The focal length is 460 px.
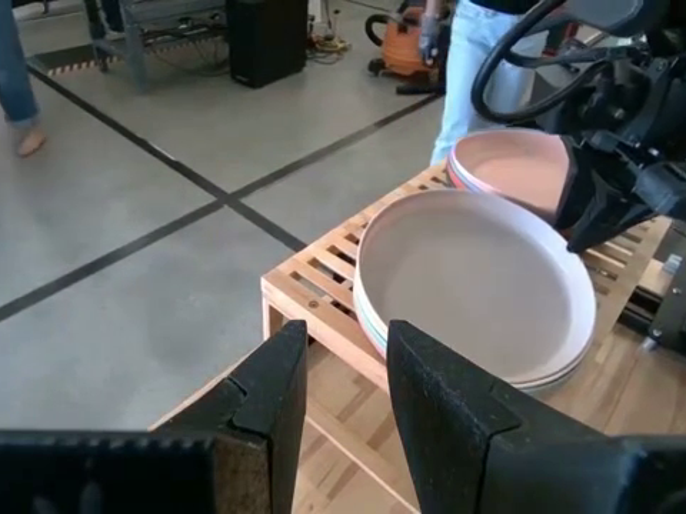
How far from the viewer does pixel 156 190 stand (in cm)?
233.1

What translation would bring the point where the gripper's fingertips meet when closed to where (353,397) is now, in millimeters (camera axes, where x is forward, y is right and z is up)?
(414, 9, -139)

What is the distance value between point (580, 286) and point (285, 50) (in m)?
3.54

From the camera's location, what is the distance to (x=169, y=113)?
3.00 metres

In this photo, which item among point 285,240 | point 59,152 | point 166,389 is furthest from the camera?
point 59,152

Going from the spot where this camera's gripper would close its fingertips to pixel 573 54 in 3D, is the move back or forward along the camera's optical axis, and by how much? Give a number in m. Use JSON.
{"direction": "forward", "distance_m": 0.212}

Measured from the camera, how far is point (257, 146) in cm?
276.7

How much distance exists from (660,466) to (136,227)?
7.460 ft

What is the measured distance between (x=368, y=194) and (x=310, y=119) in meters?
0.94

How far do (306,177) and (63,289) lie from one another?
1.33 metres

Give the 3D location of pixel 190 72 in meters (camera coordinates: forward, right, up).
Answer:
(3.574, -1.205, 1.462)

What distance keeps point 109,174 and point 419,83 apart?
7.954ft

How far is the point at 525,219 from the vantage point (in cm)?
42.8

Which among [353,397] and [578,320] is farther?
[353,397]

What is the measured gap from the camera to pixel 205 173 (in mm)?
2490

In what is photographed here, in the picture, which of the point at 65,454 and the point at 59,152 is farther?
the point at 59,152

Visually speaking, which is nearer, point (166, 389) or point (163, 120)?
point (166, 389)

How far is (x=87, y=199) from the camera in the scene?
7.287ft

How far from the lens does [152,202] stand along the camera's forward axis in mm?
2251

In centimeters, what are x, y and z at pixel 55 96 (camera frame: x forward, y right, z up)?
(306.8, -200.4, 112.0)

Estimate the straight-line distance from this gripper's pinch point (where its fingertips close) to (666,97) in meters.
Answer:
0.30

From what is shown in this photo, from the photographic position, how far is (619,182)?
338 millimetres

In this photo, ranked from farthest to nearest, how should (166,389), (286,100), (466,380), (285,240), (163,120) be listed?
(286,100) → (163,120) → (285,240) → (166,389) → (466,380)

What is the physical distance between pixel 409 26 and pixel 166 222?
7.907ft

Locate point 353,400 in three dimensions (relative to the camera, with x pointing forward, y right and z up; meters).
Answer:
(0.521, 0.011, -0.162)

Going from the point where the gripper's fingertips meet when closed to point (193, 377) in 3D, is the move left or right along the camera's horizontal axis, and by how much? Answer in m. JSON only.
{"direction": "left", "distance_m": 0.501}

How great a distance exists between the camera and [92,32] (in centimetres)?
336.3
